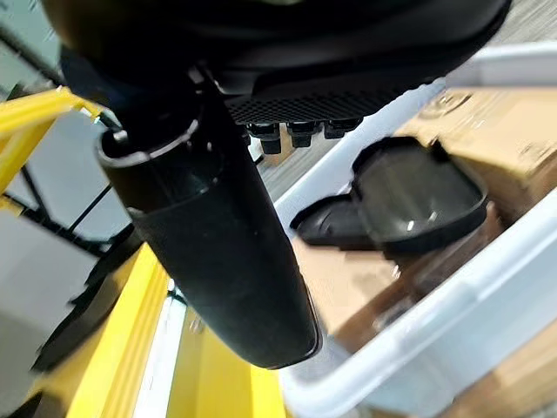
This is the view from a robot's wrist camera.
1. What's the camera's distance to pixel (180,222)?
5.9 cm
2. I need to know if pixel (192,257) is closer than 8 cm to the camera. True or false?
True
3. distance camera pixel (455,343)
22.4 cm
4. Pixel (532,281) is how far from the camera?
21.5 cm
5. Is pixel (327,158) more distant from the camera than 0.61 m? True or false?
False
